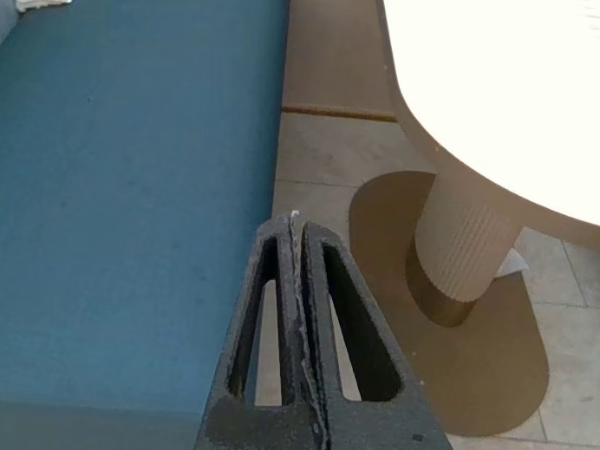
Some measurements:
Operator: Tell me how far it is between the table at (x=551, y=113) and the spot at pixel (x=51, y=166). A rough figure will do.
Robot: 25 in.
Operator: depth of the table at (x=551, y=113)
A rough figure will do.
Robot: 18 in.
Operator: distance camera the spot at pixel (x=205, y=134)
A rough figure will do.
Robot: 34 in.
